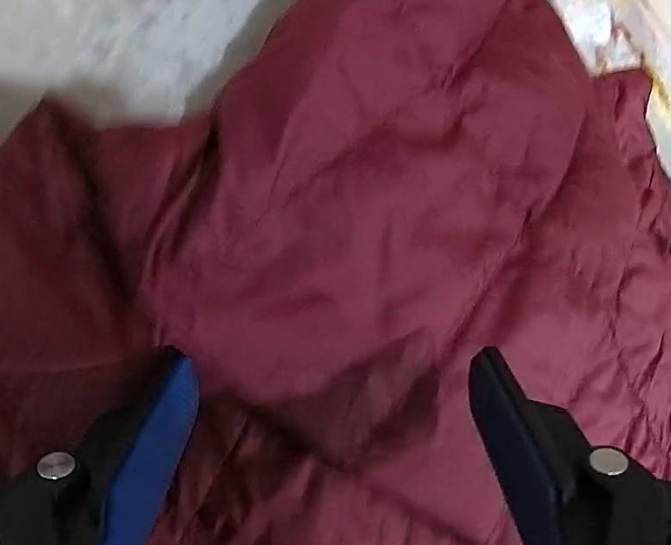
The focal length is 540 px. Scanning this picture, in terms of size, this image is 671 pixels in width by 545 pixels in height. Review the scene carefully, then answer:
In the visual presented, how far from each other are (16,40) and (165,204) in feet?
0.205

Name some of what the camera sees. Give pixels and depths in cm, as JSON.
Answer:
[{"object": "jacket", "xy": [384, 210], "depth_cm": 14.8}]

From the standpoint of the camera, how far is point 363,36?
0.141 meters

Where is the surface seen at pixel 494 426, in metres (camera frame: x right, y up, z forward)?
(0.032, -0.031, 0.101)

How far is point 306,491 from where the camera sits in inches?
5.18

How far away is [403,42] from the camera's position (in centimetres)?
15.1

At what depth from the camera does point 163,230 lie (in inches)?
4.44

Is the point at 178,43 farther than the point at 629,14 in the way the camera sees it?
No

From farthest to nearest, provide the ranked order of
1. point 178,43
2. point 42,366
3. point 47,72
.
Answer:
point 178,43 > point 47,72 > point 42,366

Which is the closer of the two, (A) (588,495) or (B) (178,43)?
(A) (588,495)

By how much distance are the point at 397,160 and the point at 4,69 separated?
11.2 cm

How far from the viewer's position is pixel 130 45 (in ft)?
0.431

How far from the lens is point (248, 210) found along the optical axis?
4.90 inches

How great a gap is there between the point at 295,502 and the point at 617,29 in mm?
379

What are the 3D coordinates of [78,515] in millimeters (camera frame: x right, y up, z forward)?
(-37, -36, 65)

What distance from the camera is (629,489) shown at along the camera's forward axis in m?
0.068

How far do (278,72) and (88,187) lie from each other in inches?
2.27

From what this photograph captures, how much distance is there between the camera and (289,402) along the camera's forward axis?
5.32 inches
